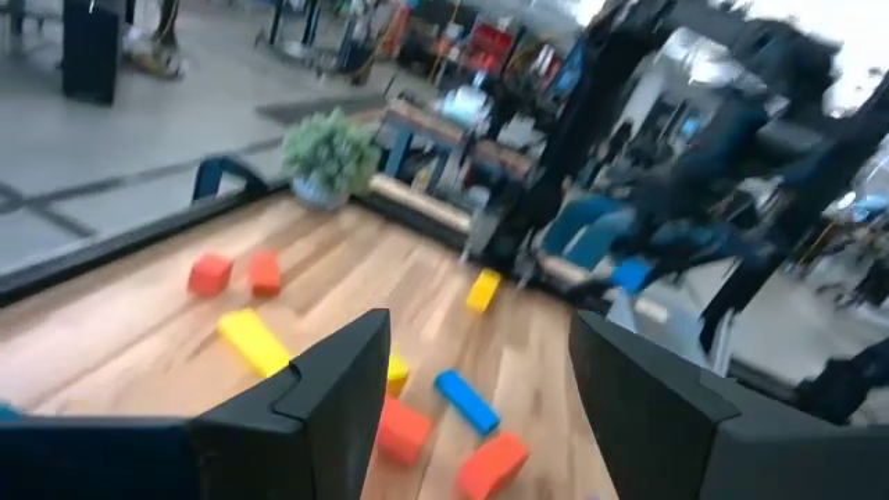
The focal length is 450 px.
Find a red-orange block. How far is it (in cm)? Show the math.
Pixel: (211, 270)
Edge pixels: (204, 296), (215, 254)
Size in pixels = √((215 - 204)² + (296 - 254)²) = 43 px
Actual size ≈ 4.4 cm
Distance = focal length × actual size / size in pixels = 450 × 4.4 / 43 = 46.0 cm
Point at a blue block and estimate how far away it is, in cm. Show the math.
Pixel: (452, 386)
Edge pixels: (441, 374), (494, 429)
Size in pixels = √((494 - 441)² + (429 - 374)²) = 76 px
Actual size ≈ 7.7 cm
Distance = focal length × actual size / size in pixels = 450 × 7.7 / 76 = 45.6 cm
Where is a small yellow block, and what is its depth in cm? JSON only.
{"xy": [399, 370], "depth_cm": 43.3}
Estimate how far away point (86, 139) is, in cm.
232.6
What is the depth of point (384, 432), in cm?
37.3
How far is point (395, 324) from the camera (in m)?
0.543
